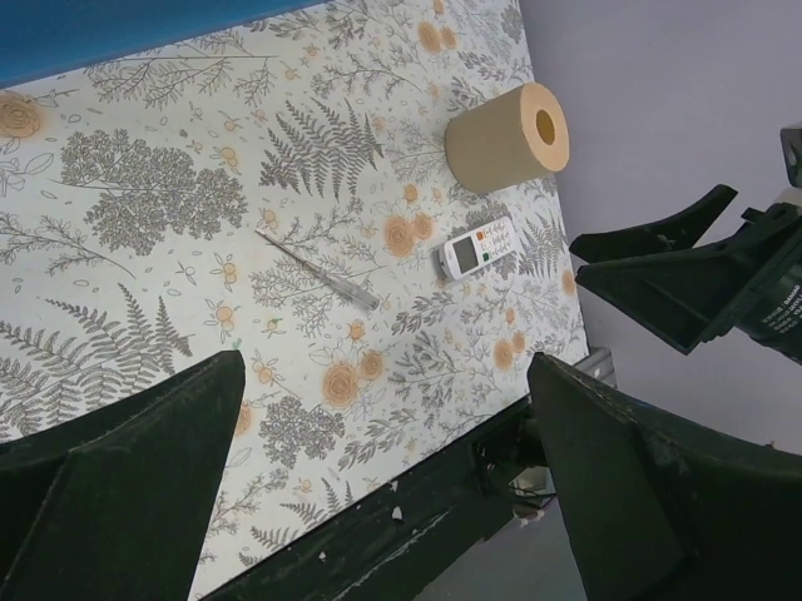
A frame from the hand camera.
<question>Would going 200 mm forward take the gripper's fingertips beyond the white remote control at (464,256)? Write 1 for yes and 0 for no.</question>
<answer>0</answer>
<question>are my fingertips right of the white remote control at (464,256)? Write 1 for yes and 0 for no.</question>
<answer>0</answer>
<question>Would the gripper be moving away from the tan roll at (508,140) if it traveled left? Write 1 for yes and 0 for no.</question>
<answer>1</answer>
